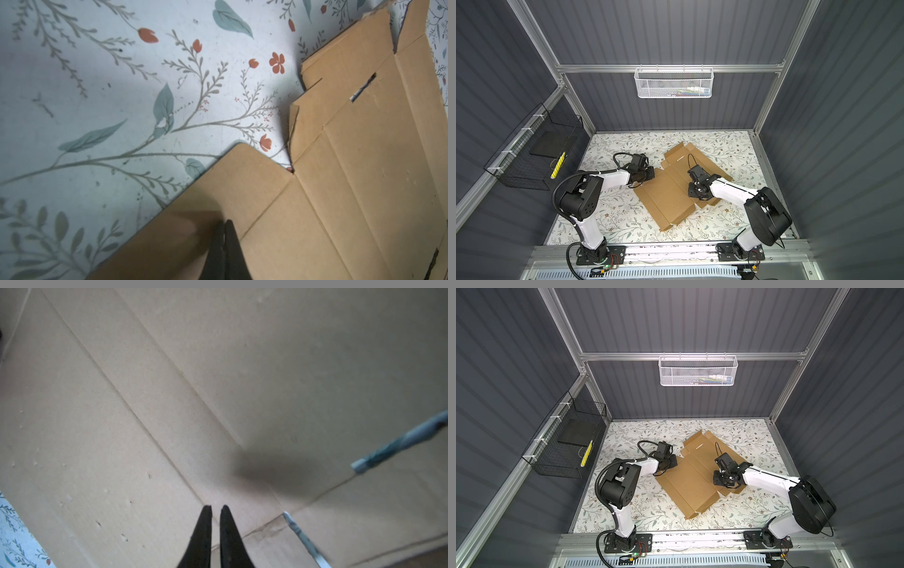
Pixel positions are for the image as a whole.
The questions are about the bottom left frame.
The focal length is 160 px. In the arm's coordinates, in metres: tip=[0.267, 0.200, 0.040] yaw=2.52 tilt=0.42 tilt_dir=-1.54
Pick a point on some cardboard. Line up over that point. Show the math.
Cardboard: pixel (121, 433)
Spot straight below the gripper: (224, 487)
Offset right in the picture ≈ -0.093 m
Offset up in the picture ≈ 0.035 m
Picture right, in the arm's axes = (cos(yaw), sin(yaw)) = (cos(2.52), sin(2.52)) = (-0.813, 0.582)
Picture up, in the arm's axes = (-sin(yaw), cos(yaw)) = (-0.582, -0.813)
Move = offset right × picture right + offset up × picture up = -0.093 × (-0.813, 0.582) + 0.035 × (-0.582, -0.813) = (0.055, -0.083) m
New position = tip + move = (0.267, 0.200) + (0.055, -0.083) = (0.322, 0.117) m
Distance to move = √(0.055² + (-0.083)²) = 0.100 m
Already lined up (within 0.02 m)? 0.100 ≥ 0.02, so no
